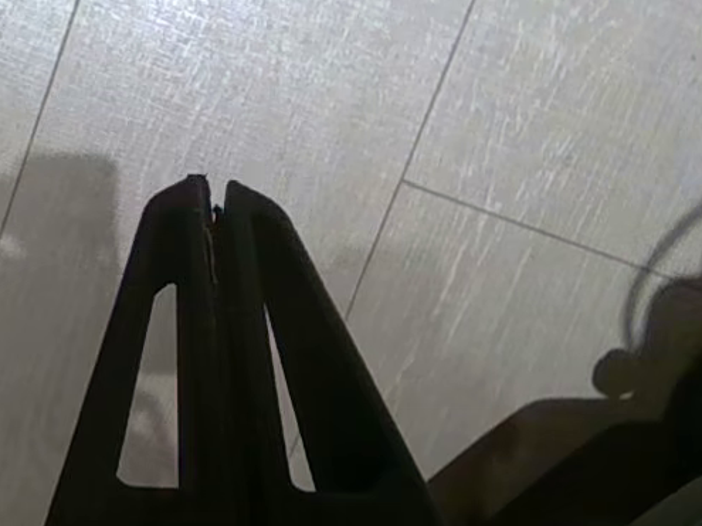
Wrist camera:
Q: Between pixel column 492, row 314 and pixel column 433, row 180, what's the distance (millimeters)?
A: 85 millimeters
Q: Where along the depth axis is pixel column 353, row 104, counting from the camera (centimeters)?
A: 51 centimeters
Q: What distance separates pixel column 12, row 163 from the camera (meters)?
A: 0.47 meters
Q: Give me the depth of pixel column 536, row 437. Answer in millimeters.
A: 575 millimeters
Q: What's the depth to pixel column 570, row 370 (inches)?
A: 22 inches
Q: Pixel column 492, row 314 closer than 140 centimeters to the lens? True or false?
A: true
